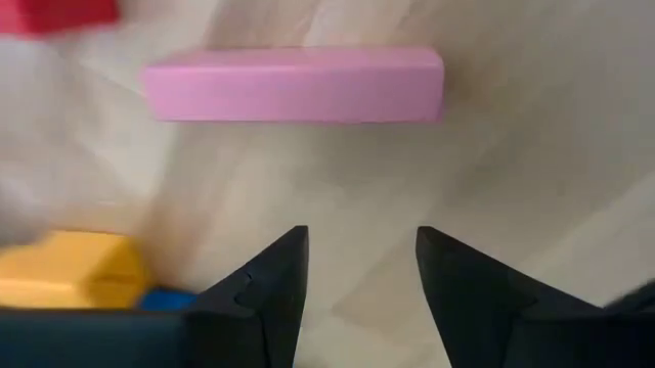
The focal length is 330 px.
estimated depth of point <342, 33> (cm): 9.4
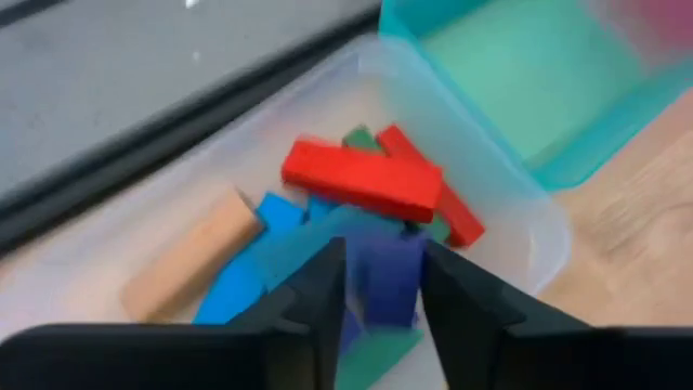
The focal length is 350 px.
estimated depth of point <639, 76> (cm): 23.9
